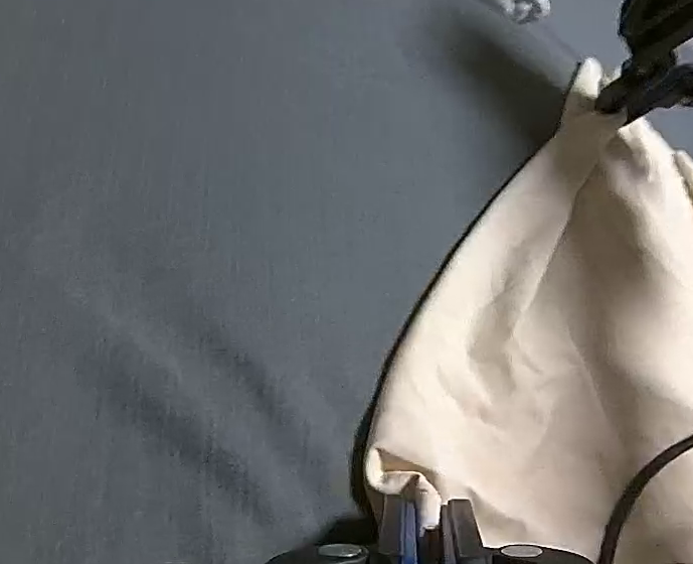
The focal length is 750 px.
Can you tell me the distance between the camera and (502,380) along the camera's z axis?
0.723 feet

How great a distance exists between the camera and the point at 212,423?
16.0 cm

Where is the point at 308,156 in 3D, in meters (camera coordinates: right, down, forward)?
(-0.012, -0.039, 0.230)

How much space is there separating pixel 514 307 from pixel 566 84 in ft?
0.681

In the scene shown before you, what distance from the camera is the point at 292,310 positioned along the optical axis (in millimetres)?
192

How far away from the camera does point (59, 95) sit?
0.185 meters

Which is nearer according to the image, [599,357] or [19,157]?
[19,157]

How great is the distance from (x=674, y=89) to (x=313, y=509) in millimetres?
282

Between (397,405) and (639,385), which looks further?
(639,385)

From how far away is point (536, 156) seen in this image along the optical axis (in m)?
0.310

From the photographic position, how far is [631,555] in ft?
0.708

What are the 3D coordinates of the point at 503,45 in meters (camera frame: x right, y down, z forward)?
(0.082, -0.127, 0.375)

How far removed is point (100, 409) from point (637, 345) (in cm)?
21.5

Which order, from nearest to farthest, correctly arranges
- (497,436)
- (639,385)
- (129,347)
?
(129,347) → (497,436) → (639,385)

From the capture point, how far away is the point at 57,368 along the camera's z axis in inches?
5.73

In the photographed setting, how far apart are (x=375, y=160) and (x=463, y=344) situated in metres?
0.072

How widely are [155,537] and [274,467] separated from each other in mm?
35

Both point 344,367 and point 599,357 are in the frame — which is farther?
point 599,357

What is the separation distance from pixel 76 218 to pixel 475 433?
0.121 m

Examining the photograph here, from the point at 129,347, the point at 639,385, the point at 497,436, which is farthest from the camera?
the point at 639,385

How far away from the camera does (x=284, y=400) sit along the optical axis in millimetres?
175

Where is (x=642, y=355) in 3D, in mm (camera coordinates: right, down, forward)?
(118, 28, 277)

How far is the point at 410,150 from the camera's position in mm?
266
